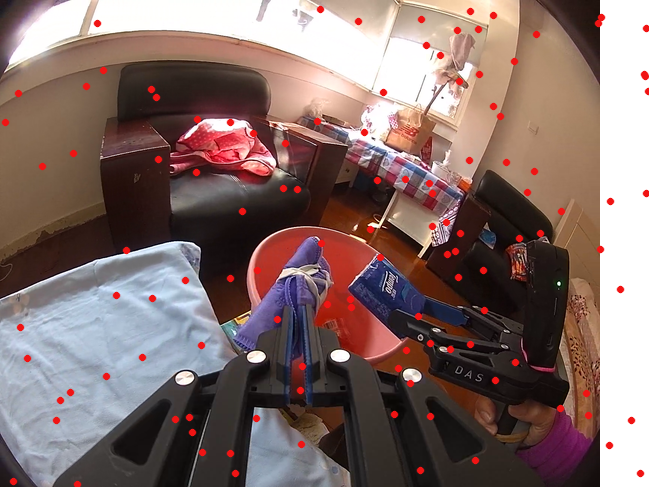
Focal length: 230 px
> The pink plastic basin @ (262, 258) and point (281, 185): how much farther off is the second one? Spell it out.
Five hundred fifty-five millimetres
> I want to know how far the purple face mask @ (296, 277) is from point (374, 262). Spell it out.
One hundred two millimetres
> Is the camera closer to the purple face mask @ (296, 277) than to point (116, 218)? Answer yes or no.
Yes
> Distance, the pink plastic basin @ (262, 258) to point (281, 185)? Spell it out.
Six hundred sixteen millimetres
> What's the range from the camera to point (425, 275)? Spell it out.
One thousand two hundred sixty-six millimetres
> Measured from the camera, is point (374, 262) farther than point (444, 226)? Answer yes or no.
No
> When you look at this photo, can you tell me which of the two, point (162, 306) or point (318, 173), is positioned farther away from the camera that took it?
Point (318, 173)
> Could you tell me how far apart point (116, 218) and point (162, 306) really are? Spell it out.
Three hundred ninety-two millimetres
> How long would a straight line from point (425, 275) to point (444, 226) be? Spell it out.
Three hundred twenty-seven millimetres
